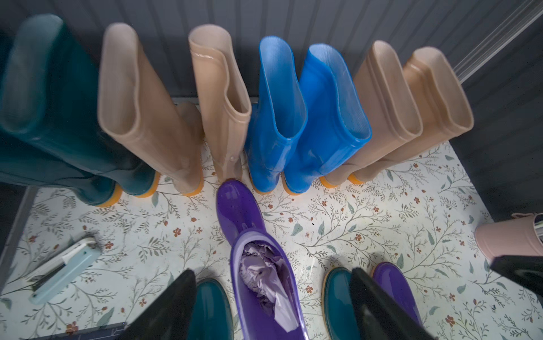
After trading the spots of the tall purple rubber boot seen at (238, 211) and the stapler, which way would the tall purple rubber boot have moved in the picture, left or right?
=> Left.
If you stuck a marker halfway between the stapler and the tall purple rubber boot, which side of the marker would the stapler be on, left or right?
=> Left.
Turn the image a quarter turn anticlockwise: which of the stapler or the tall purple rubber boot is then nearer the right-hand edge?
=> The stapler.
